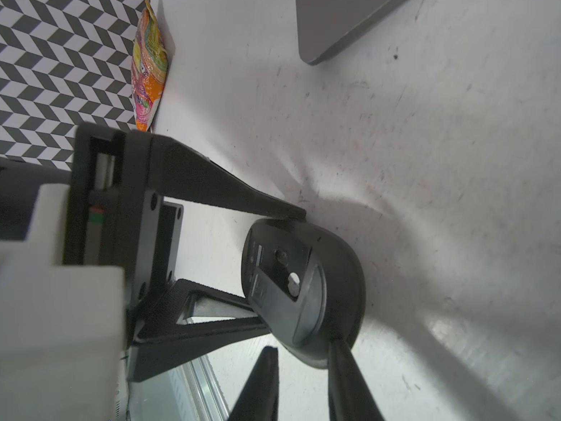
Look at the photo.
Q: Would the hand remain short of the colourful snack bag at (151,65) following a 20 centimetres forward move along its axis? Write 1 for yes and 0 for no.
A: 1
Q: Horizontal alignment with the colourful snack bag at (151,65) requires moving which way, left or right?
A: left
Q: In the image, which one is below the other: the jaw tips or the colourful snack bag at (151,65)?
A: the jaw tips
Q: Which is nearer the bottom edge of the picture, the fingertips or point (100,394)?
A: point (100,394)
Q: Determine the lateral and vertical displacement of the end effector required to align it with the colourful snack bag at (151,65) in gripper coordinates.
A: left 17.3 centimetres and up 10.7 centimetres
